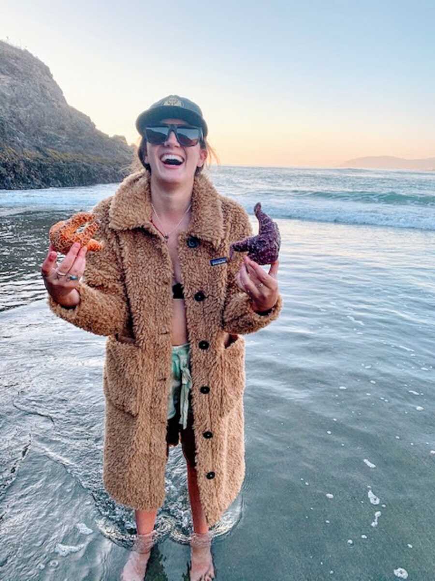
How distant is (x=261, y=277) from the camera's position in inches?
78.0

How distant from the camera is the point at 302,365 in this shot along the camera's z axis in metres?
5.27

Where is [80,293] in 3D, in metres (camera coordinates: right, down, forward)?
(-0.64, 0.01, 2.06)

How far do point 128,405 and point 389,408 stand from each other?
3.05 m

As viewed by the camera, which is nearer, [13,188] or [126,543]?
[126,543]

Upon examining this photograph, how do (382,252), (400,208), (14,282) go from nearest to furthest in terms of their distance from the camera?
(14,282), (382,252), (400,208)

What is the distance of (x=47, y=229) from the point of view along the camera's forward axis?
46.1 feet

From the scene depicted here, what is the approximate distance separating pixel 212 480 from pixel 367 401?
2.62m

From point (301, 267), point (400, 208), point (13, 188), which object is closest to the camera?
point (301, 267)

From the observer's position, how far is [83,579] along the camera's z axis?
2604mm

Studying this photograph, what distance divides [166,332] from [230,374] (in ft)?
1.40

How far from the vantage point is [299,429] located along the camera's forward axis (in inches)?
161

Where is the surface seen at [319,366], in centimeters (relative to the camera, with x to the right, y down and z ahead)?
(121, 90, 523)

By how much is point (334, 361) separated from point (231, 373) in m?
3.29

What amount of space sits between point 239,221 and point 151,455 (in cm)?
135

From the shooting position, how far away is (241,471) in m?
2.77

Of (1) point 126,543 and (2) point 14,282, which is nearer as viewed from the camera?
(1) point 126,543

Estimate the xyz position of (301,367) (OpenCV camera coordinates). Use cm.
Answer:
(99, 91, 521)

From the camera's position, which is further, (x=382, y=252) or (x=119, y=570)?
(x=382, y=252)

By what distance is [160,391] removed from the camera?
7.61 feet

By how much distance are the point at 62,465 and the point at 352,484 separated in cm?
228

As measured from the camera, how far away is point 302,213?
20.4 metres

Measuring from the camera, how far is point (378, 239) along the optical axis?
14.4 m
